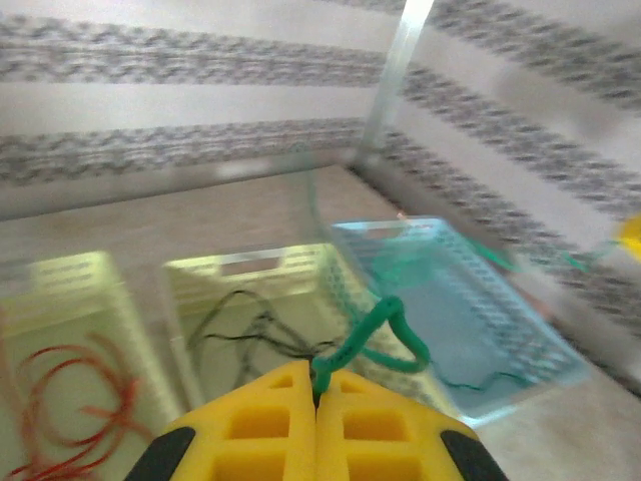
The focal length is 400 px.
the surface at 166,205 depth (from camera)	60.5 cm
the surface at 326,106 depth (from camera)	75.6 cm
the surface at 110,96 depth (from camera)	50.6 cm
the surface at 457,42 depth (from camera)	69.3 cm
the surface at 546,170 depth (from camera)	63.5 cm
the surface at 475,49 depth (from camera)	67.1 cm
